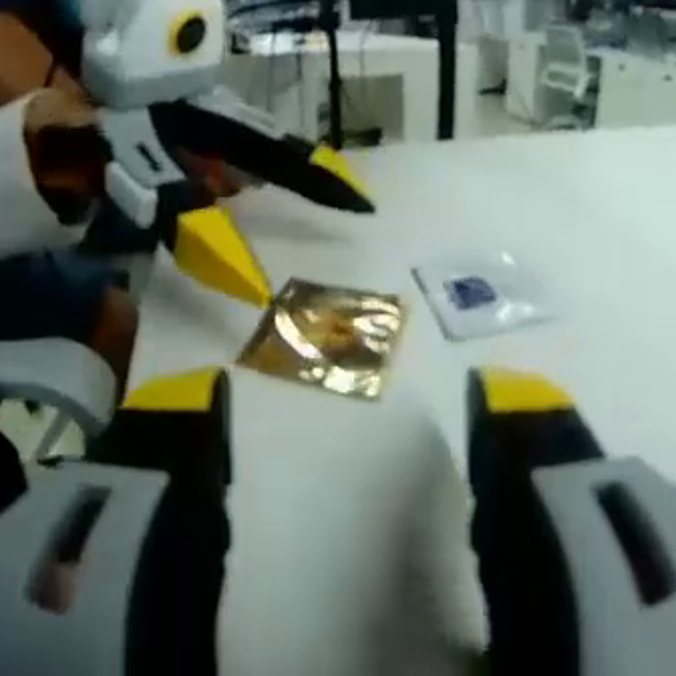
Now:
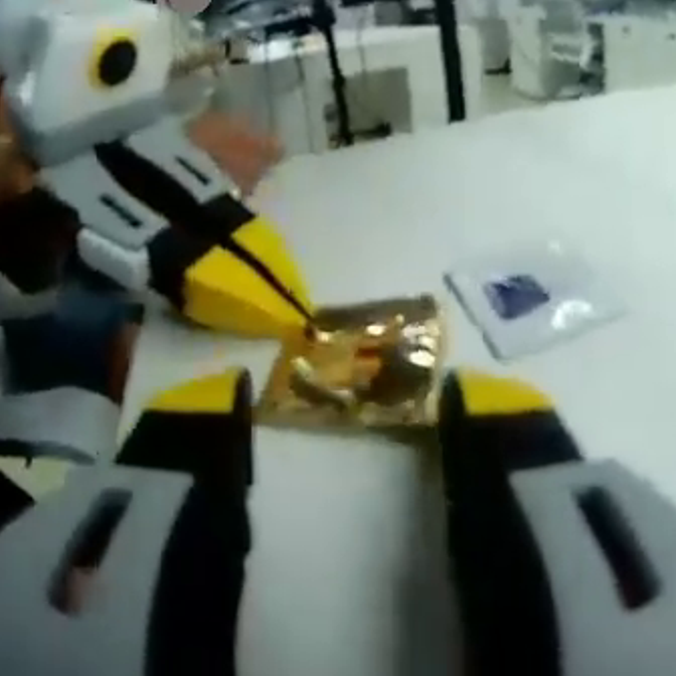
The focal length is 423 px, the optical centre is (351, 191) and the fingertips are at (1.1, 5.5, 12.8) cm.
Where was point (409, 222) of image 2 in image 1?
[387, 222]
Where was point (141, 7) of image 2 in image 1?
out of view
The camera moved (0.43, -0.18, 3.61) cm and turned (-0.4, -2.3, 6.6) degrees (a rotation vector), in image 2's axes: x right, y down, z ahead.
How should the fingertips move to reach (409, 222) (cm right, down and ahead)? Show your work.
Match in image 1: (387, 222)
Lens distortion: small
With the camera's turn undone = (387, 222) rotated by (0.4, 2.3, -6.6) degrees = (407, 214)
Parallax in y = 214 - 222 = -8 px, too small to triangulate
Estimated depth ≈ 23.8 cm
Right of the camera = (x - centre x) × depth / focal length = (409 - 351) × 23.8 / 423 = 3.3 cm
Down from the camera = (y - centre y) × depth / focal length = (222 - 191) × 23.8 / 423 = 1.7 cm
From the fingertips = (right, down, depth) - fingertips = (3.3, 1.7, 23.8) - (1.1, 5.5, 12.8) = (2.2, -3.8, 11.0) cm
Between the fingers? no
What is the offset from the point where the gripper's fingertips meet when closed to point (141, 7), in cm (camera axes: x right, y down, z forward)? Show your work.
Match in image 1: out of view, so can't triangulate
Estimated depth ≈ 15.8 cm
Right of the camera ≈ -9.3 cm
Down from the camera ≈ -8.2 cm
From the fingertips = (right, down, depth) - fingertips = (-9.3, -8.2, 15.8) - (1.1, 5.5, 12.8) = (-10.4, -13.7, 3.0) cm
Between the fingers? no
